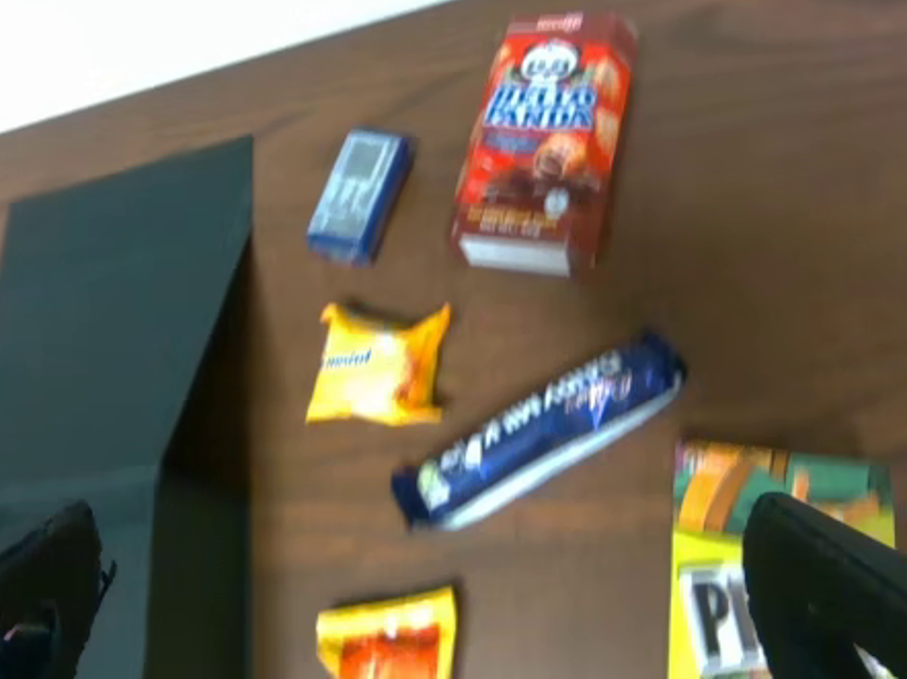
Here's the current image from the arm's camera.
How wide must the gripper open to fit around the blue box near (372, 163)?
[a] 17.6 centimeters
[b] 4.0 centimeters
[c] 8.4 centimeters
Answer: b
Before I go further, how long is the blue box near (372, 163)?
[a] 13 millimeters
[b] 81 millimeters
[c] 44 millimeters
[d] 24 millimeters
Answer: b
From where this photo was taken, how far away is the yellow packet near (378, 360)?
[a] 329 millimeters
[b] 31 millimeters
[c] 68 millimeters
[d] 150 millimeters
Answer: a
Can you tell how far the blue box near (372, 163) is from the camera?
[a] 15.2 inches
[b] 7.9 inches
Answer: a
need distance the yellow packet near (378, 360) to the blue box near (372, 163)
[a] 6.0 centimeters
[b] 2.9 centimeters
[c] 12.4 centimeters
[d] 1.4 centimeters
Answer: c
